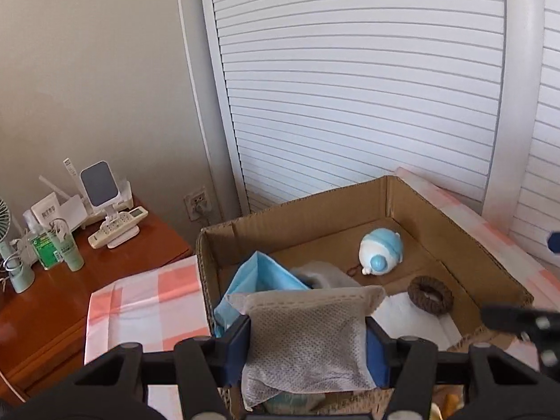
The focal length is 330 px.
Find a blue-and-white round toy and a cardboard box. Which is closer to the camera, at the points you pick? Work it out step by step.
Blue-and-white round toy: pixel (381, 247), depth ≈ 33.8 cm
Cardboard box: pixel (326, 225), depth ≈ 42.5 cm
Compare the depths: 33.8 < 42.5
Closer: blue-and-white round toy
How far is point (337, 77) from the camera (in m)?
0.576
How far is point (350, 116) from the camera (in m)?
0.610
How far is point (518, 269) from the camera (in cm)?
35.9
